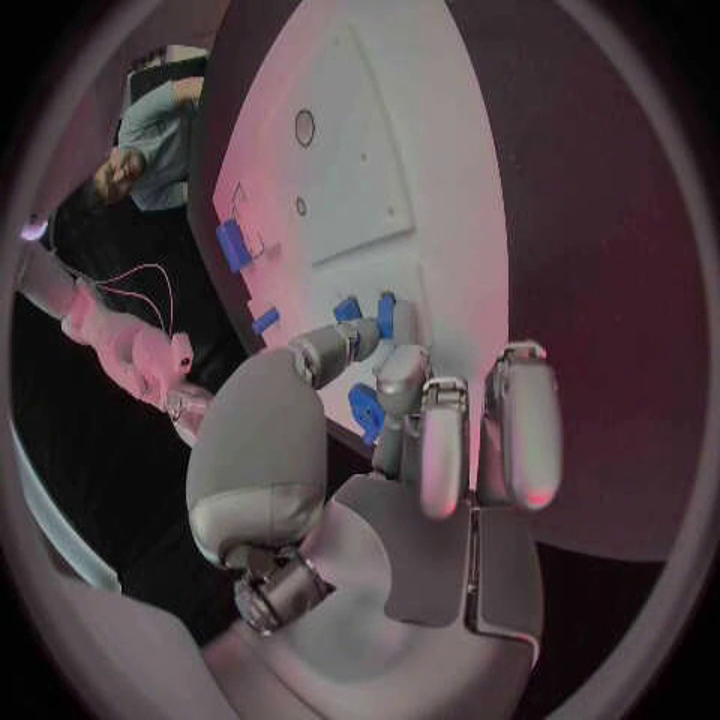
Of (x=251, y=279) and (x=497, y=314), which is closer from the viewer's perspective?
(x=497, y=314)

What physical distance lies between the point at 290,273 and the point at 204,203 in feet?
1.083

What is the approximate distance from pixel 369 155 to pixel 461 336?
10.9 cm

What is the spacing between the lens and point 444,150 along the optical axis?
0.077 m

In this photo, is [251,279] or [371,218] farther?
[251,279]

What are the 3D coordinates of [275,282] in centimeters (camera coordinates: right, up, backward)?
(-11.5, 8.2, -24.5)

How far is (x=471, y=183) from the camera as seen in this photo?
79 millimetres

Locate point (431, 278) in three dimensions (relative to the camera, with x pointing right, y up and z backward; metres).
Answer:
(0.044, 0.042, -0.122)

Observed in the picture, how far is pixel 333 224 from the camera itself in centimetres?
13.5

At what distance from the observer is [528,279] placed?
0.285ft

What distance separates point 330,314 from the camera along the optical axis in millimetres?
198

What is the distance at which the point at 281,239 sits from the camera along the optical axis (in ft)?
0.616

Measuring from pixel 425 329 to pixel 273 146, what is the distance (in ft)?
0.579

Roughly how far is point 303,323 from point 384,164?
0.183m

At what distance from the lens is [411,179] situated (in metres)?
0.096

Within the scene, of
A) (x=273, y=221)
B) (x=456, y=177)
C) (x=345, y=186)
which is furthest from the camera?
(x=273, y=221)

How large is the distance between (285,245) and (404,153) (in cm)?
14.2

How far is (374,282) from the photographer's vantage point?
0.140m

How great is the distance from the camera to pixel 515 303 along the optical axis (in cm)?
9.8

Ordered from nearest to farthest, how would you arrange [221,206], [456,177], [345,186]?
[456,177]
[345,186]
[221,206]

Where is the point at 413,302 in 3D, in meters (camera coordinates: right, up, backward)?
(0.033, 0.031, -0.129)

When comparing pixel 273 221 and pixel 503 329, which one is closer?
pixel 503 329
